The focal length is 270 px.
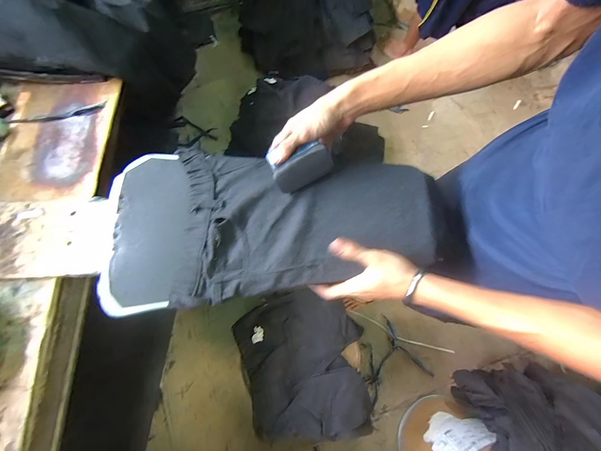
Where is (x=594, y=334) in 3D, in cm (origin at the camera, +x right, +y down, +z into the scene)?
(30.0, 11.1, 27.1)

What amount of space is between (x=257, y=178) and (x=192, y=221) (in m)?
0.124

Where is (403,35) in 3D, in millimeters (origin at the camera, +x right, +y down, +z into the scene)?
(589, -1089, 1526)

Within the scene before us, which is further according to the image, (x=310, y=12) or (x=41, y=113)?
(x=310, y=12)

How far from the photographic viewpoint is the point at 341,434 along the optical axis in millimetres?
690

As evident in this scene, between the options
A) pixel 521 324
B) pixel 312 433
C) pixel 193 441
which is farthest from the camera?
pixel 193 441

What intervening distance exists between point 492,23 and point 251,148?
74.5 cm

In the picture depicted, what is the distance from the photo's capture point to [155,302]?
1.280 feet

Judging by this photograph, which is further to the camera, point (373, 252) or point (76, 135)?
point (76, 135)

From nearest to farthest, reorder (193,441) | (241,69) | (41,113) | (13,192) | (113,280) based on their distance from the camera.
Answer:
1. (113,280)
2. (13,192)
3. (41,113)
4. (193,441)
5. (241,69)

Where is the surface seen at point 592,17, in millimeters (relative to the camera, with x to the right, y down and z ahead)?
(309, -220, 281)

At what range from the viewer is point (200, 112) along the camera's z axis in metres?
1.392

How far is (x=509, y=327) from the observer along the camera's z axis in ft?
0.994

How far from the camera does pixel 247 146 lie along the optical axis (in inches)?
37.12

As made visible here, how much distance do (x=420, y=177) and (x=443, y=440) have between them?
89.0 cm

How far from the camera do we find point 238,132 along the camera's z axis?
93.4 centimetres

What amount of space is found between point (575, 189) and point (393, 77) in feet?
0.783

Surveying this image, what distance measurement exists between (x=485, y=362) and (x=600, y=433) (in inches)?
15.75

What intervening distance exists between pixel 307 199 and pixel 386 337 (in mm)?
972

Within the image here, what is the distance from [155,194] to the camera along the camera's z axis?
0.431 metres

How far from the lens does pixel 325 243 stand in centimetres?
41.4

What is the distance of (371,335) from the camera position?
3.800 ft

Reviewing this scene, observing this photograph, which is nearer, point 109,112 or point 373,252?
point 373,252
